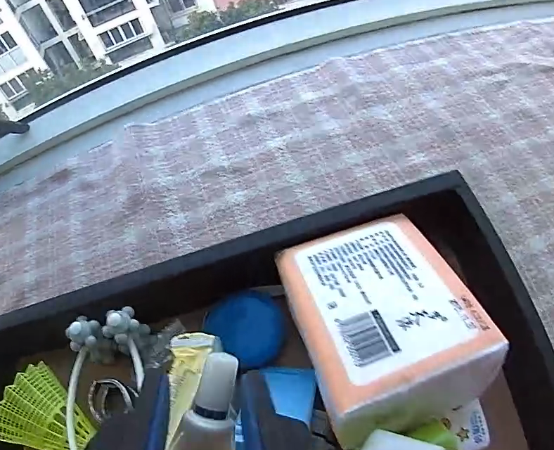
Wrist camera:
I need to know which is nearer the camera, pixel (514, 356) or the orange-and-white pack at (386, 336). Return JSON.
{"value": "orange-and-white pack at (386, 336)"}

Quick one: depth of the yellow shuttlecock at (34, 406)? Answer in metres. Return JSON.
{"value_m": 0.213}

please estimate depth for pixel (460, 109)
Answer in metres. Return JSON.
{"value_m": 0.356}

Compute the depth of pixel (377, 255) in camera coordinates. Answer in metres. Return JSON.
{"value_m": 0.229}

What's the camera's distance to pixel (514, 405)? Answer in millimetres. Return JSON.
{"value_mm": 222}

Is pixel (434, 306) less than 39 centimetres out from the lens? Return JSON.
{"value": true}

